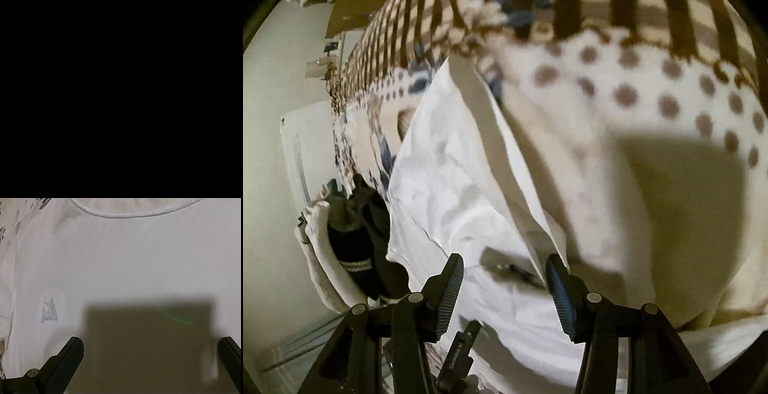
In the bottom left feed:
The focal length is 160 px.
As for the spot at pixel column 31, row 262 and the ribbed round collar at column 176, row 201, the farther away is the spot at pixel column 31, row 262.
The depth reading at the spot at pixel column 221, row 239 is ninety-one millimetres.
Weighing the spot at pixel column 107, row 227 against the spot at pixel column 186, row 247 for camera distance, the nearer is the spot at pixel column 186, row 247.
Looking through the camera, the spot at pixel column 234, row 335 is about eighty millimetres away.
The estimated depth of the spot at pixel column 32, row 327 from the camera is one hundred seventy-six millimetres.
